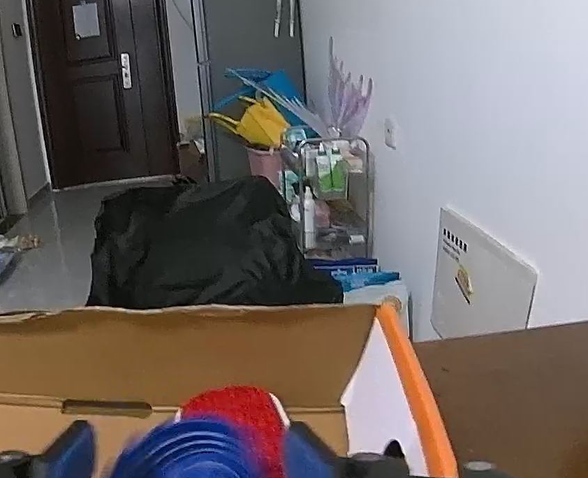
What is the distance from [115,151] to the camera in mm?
4320

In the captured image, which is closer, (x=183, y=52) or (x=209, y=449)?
(x=209, y=449)

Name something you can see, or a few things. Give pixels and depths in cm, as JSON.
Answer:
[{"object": "tabletop", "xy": [539, 435], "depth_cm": 27.1}]

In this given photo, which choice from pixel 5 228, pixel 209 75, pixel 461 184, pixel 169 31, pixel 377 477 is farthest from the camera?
pixel 169 31

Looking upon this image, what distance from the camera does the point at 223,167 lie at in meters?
2.78

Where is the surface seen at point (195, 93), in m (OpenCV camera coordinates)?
(-0.811, -1.267, 4.340)

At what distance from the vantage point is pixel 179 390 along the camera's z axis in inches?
11.36

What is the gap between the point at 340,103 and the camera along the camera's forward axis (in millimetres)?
2113

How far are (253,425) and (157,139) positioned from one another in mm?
4423

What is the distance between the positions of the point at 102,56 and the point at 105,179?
43.23 inches

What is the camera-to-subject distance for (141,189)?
1.32m

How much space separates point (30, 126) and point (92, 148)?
597 mm

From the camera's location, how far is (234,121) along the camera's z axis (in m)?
2.48

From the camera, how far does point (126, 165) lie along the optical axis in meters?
4.38

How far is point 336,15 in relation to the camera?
2015 mm

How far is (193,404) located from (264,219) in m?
1.08

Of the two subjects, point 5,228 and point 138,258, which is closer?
point 138,258

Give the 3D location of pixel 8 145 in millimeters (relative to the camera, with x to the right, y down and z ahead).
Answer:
(-2026, -739, 3343)
